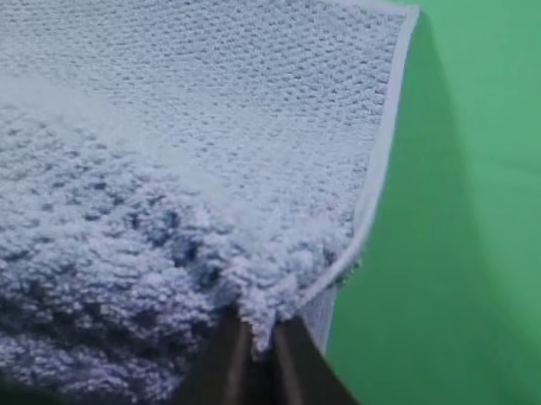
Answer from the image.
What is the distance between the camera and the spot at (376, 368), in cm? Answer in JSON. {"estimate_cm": 31.4}
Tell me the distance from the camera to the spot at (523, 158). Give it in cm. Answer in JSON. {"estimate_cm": 34.5}
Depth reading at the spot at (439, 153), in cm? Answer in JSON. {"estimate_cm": 34.9}
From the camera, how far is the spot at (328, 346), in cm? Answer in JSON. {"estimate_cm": 31.8}
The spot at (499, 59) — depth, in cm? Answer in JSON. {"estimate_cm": 36.6}
